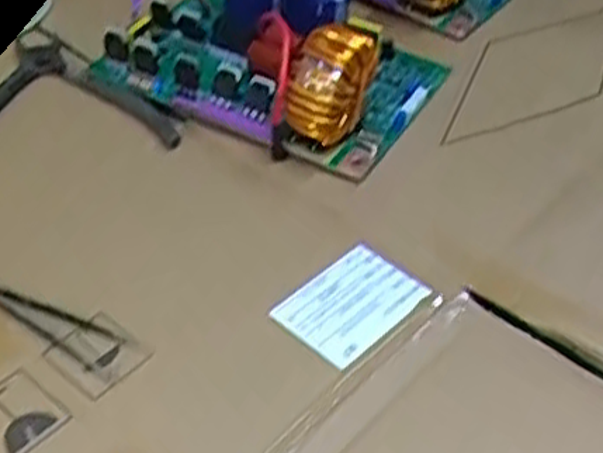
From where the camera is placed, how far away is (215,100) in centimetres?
56.6

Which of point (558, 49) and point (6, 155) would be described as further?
point (558, 49)

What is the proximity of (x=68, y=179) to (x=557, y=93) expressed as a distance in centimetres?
35.2

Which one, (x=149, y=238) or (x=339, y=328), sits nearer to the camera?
(x=339, y=328)

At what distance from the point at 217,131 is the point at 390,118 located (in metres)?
0.104

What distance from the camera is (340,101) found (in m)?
0.510

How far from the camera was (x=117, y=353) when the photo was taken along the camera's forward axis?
0.439m

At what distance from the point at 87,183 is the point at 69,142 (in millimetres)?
41

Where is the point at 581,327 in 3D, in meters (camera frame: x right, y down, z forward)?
(0.135, 0.048, 0.443)

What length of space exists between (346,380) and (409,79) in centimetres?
22.7

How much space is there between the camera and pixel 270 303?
467 mm

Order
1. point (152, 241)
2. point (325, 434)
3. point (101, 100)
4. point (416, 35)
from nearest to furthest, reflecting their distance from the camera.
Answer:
point (325, 434), point (152, 241), point (101, 100), point (416, 35)

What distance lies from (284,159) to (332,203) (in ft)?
0.140

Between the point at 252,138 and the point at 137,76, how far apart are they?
8.5 centimetres

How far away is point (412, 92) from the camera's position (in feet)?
1.869

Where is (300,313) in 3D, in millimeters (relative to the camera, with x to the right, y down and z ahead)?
(-1, 42, 456)

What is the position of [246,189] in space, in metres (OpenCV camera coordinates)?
(-0.031, -0.021, 0.529)

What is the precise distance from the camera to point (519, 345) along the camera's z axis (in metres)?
0.451

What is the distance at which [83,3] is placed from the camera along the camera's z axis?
0.679m

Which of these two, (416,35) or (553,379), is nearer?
(553,379)

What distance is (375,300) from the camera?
469 millimetres

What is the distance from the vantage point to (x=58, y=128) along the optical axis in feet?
1.848

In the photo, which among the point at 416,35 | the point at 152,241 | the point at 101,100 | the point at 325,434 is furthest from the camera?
the point at 416,35
